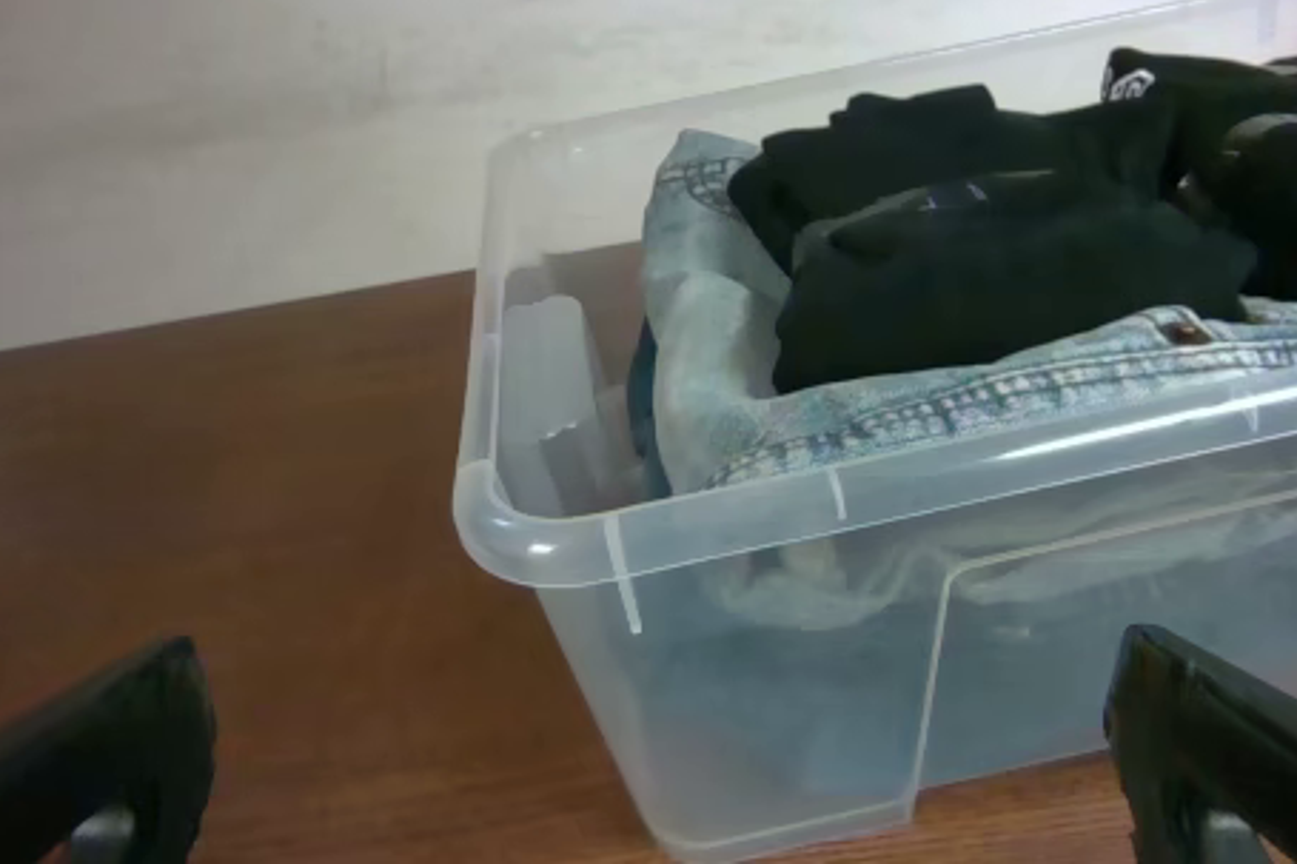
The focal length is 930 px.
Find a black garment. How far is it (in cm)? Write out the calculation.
Pixel: (990, 263)
Opposite edges: (787, 299), (1218, 234)
Span in pixels = √((1218 - 787)² + (299 - 234)²) = 436 px
Physical span ≈ 10.8 cm
Distance = focal length × physical span / span in pixels = 930 × 10.8 / 436 = 23.0 cm
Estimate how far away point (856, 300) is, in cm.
23.6
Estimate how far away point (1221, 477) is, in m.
0.193
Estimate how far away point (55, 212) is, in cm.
59.4
